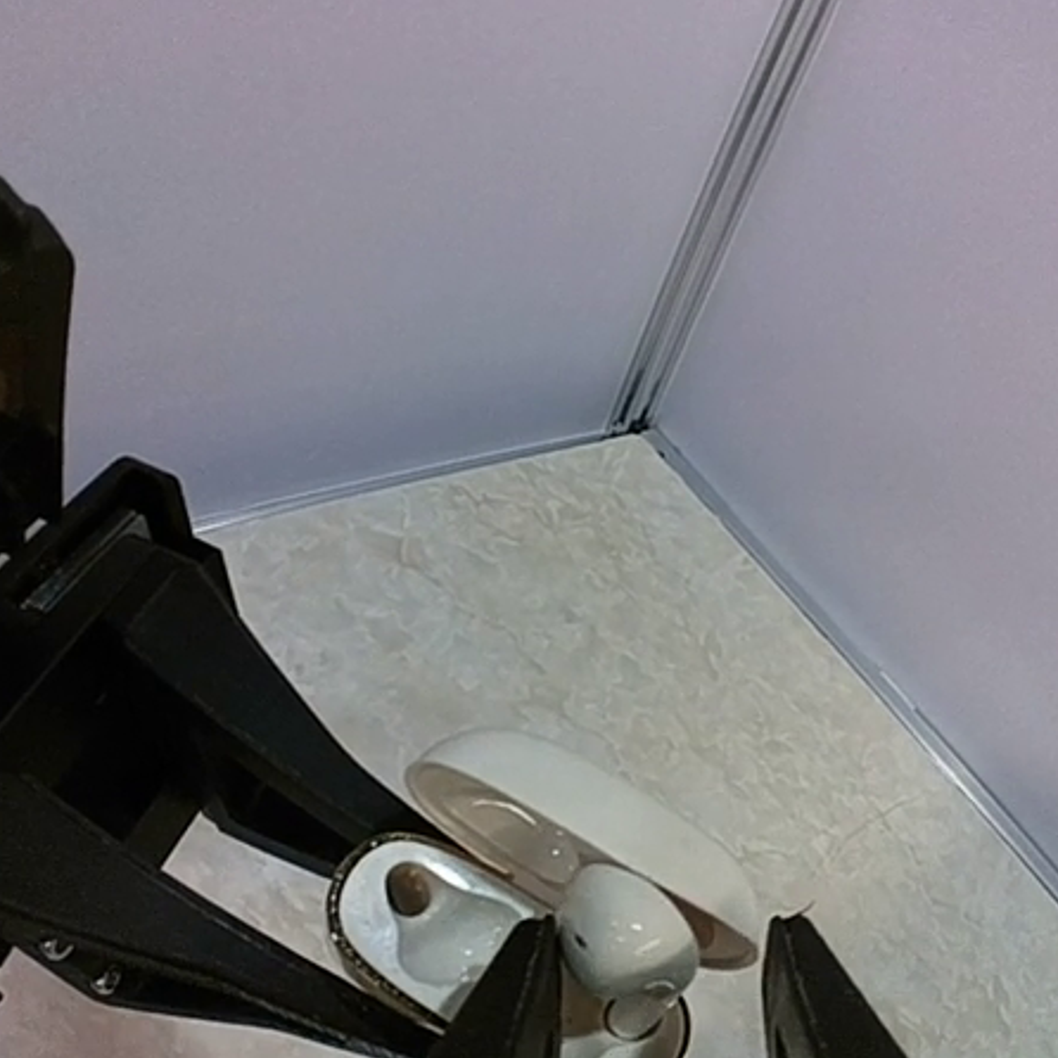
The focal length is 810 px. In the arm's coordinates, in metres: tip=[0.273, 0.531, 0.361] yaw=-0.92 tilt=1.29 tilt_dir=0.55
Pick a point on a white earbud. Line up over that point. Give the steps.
White earbud: at (629, 942)
Where the gripper would land: (660, 954)
Offset right in the picture ≈ -0.007 m
Offset up in the picture ≈ -0.003 m
Picture right, in the arm's axes = (cos(yaw), sin(yaw)) = (cos(-0.92), sin(-0.92)) = (0.606, -0.796)
Picture up, in the arm's axes = (-sin(yaw), cos(yaw)) = (0.796, 0.606)
Move = offset right × picture right + offset up × picture up = -0.007 × (0.606, -0.796) + (-0.003) × (0.796, 0.606) = (-0.007, 0.004) m
Target = tip + move = (0.273, 0.531) + (-0.007, 0.004) = (0.266, 0.535) m
Length of the move = √((-0.007)² + 0.004²) = 0.008 m
Lined up already (within 0.02 m)? 0.008 < 0.02, so yes
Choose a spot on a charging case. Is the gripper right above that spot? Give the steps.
Charging case: at (534, 814)
Where the gripper would land: (660, 954)
Offset right in the picture ≈ -0.018 m
Offset up in the picture ≈ 0.014 m
Picture right, in the arm's axes = (cos(yaw), sin(yaw)) = (cos(-0.92), sin(-0.92)) = (0.606, -0.796)
Picture up, in the arm's axes = (-sin(yaw), cos(yaw)) = (0.796, 0.606)
Move = offset right × picture right + offset up × picture up = -0.018 × (0.606, -0.796) + 0.014 × (0.796, 0.606) = (0.000, 0.023) m
Target = tip + move = (0.273, 0.531) + (0.000, 0.023) = (0.273, 0.554) m
Length of the move = √(0.000² + 0.023²) = 0.023 m
Lined up (within 0.02 m)? 0.023 ≥ 0.02, so no
